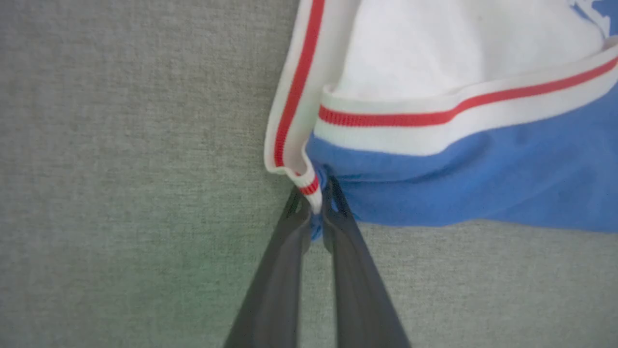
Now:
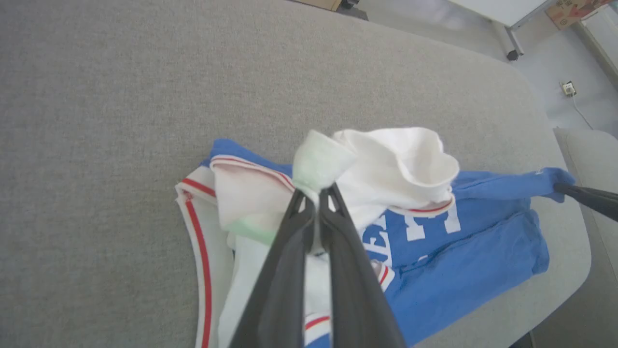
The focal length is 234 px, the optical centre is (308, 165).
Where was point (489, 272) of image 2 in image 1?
out of view
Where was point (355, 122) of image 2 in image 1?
out of view
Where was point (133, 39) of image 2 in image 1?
out of view
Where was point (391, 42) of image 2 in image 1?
out of view
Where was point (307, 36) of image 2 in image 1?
out of view
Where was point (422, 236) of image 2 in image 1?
out of view
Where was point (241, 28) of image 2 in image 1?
out of view
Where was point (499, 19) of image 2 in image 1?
out of view
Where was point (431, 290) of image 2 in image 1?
out of view
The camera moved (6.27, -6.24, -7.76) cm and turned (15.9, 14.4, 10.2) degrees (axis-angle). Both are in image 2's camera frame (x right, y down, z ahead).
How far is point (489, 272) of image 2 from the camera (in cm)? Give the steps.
In image 1: out of view, so can't triangulate
Depth ~ 28.0 cm
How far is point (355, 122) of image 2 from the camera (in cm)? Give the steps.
In image 1: out of view, so can't triangulate
Depth ~ 26.4 cm
